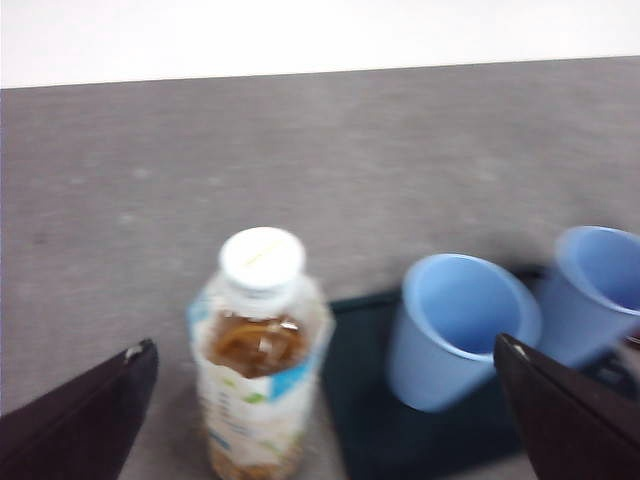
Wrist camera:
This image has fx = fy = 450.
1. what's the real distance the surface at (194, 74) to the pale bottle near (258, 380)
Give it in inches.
Roughly 22.4 in.
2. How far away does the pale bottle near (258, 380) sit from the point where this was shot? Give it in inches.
Roughly 7.6 in.
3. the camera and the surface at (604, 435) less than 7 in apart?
Yes.
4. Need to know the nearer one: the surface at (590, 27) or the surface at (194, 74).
The surface at (194, 74).
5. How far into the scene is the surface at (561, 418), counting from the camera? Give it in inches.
Roughly 3.6 in.
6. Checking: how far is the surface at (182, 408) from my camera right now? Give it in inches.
Roughly 13.5 in.
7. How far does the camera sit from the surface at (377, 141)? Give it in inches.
Roughly 24.0 in.
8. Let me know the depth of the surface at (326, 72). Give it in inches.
Roughly 28.3 in.
